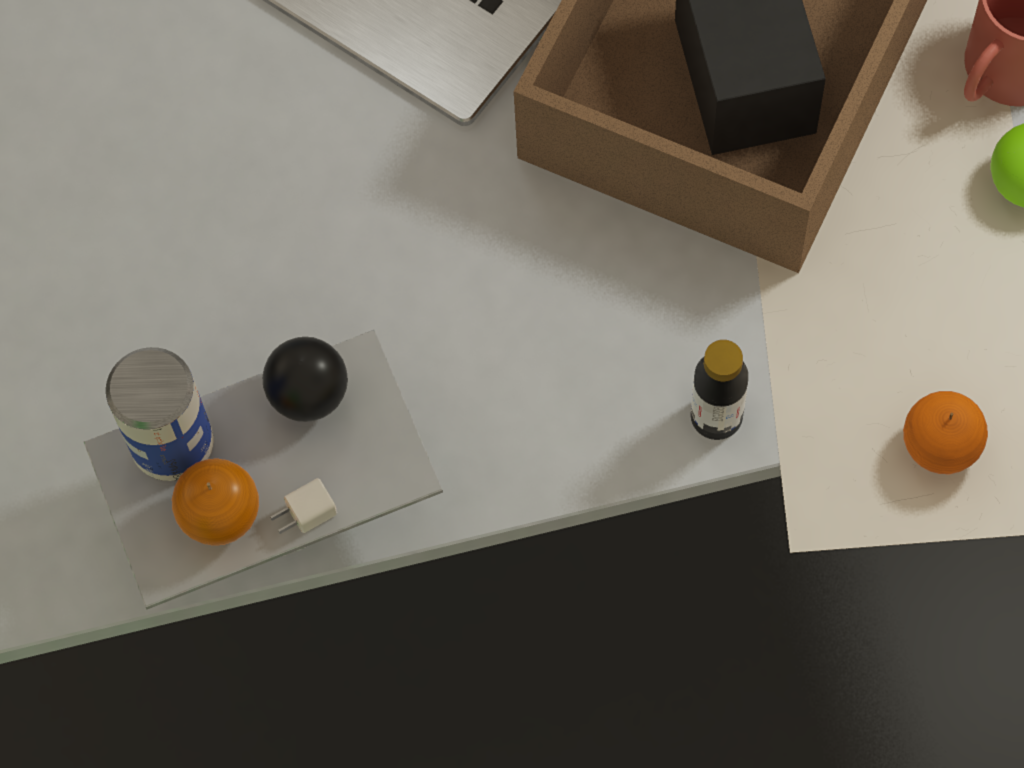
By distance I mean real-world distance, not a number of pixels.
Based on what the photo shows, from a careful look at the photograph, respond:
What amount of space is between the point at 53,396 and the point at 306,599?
72.9 centimetres

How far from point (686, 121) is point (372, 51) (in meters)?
0.28

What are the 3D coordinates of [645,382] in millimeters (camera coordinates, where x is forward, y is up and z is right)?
(2189, 1, 110)

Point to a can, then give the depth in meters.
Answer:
[159, 412], 1.977 meters

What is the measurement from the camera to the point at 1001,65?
2.22 metres

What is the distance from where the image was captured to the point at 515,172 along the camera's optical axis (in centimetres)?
226.4

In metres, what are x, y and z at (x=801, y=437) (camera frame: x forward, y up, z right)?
(2.167, -0.044, 0.236)

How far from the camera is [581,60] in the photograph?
7.533 ft

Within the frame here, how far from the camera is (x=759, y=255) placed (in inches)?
87.58

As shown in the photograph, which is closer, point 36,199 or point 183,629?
point 36,199

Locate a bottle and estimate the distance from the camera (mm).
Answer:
[719,391], 2080 mm

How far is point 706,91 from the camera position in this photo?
221.5 cm

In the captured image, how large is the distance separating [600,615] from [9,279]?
0.88 m

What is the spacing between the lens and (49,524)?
2.16m

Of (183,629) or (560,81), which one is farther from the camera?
(183,629)

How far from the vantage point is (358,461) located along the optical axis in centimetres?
208.8

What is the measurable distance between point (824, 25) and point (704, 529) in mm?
754

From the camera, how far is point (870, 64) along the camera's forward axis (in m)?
2.16

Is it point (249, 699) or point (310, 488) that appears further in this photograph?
point (249, 699)
